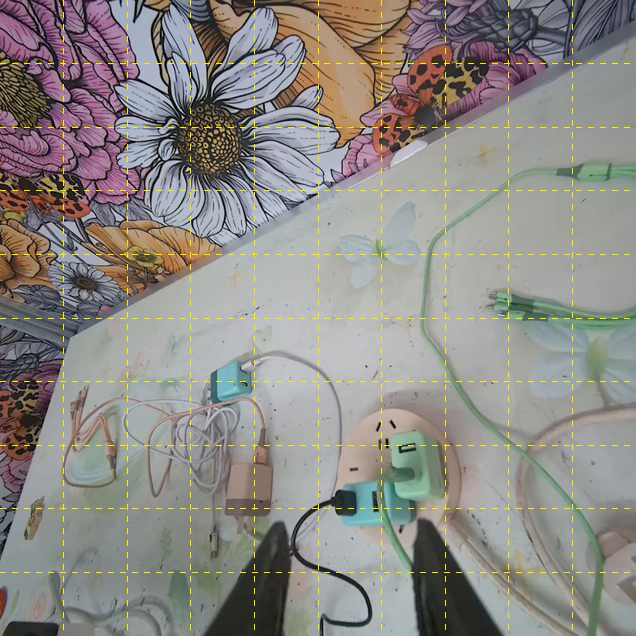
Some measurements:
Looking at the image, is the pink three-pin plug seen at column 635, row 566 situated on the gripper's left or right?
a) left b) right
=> b
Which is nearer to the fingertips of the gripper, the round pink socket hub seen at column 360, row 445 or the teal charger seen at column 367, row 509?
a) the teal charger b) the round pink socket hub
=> a
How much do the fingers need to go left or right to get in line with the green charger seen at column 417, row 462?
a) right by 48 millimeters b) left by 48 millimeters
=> a
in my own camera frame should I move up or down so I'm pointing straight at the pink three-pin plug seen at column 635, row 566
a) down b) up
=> a
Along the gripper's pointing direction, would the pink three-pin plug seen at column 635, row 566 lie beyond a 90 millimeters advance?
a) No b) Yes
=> a
